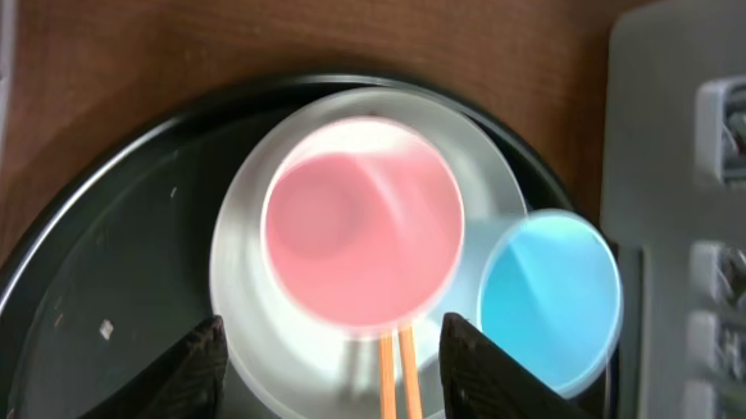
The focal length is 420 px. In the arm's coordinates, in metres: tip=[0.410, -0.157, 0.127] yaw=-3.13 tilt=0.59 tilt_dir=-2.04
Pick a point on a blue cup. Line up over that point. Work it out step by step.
Blue cup: at (547, 278)
Spot straight below the gripper: (261, 267)
Error right in the image ≈ 0.132 m
Error up in the image ≈ -0.003 m
Image right, in the arm's axes = (cos(yaw), sin(yaw)) = (cos(-3.13), sin(-3.13)) = (-1.000, -0.012)
Image up, in the arm's axes = (-sin(yaw), cos(yaw)) = (0.012, -1.000)
Move = error right * image right + error up * image up = 0.132 * (-1.000, -0.012) + (-0.003) * (0.012, -1.000) = (-0.132, 0.001) m
Goal = tip + move = (0.410, -0.157) + (-0.132, 0.001) = (0.278, -0.156) m
Length of the move = sqrt((-0.132)^2 + 0.001^2) = 0.132 m
Lined up before the move (within 0.02 m)? 0.132 >= 0.02, so no
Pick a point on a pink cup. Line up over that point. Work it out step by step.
Pink cup: at (363, 214)
Spot straight below the gripper: (261, 267)
Error right in the image ≈ 0.053 m
Error up in the image ≈ 0.028 m
Image right, in the arm's axes = (cos(yaw), sin(yaw)) = (cos(-3.13), sin(-3.13)) = (-1.000, -0.012)
Image up, in the arm's axes = (-sin(yaw), cos(yaw)) = (0.012, -1.000)
Move = error right * image right + error up * image up = 0.053 * (-1.000, -0.012) + 0.028 * (0.012, -1.000) = (-0.053, -0.029) m
Goal = tip + move = (0.410, -0.157) + (-0.053, -0.029) = (0.357, -0.186) m
Length of the move = sqrt((-0.053)^2 + (-0.029)^2) = 0.060 m
Lined up before the move (within 0.02 m)? 0.060 >= 0.02, so no
